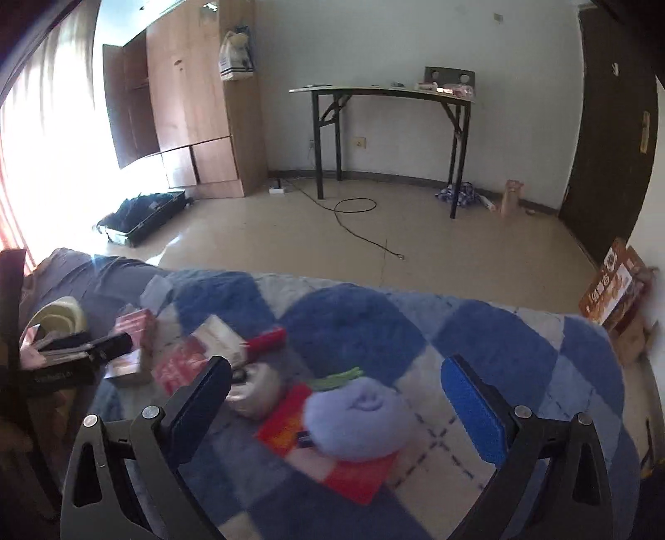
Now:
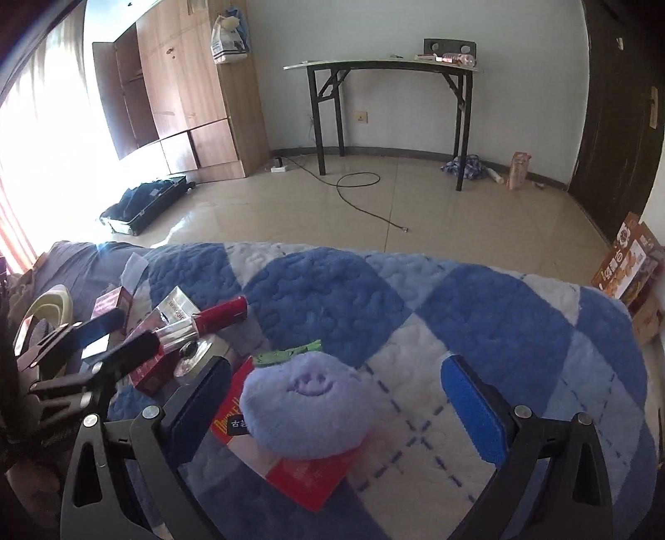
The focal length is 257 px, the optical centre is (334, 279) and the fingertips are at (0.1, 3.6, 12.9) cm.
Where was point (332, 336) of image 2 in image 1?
[364, 363]
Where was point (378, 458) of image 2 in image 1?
[409, 459]
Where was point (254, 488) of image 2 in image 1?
[302, 495]
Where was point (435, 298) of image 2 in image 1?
[446, 331]
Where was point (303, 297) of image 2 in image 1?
[336, 330]
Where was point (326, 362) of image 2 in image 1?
[374, 385]
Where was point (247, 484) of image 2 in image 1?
[296, 492]
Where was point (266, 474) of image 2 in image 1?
[323, 479]
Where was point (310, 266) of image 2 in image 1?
[339, 301]
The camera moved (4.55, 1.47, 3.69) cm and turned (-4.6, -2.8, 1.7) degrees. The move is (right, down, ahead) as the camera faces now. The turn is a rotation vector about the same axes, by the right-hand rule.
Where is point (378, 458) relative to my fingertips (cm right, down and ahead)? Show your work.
Match in image 1: (409, 459)
Lens distortion: too large to triangulate
Estimated depth ≈ 14.2 cm
Right of the camera ≈ 3.0 cm
Down from the camera ≈ 12.2 cm
From the fingertips = (right, down, depth) − fingertips = (3.0, 12.2, 14.2) − (0.1, 3.6, 12.9) = (2.9, 8.6, 1.3) cm
Between the fingers? no
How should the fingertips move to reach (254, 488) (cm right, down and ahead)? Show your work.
Match in image 1: (302, 495)
Lens distortion: too large to triangulate
Estimated depth ≈ 13.0 cm
Right of the camera ≈ -5.7 cm
Down from the camera ≈ 14.8 cm
From the fingertips = (right, down, depth) − fingertips = (-5.7, 14.8, 13.0) − (0.1, 3.6, 12.9) = (-5.8, 11.2, 0.1) cm
Between the fingers? no
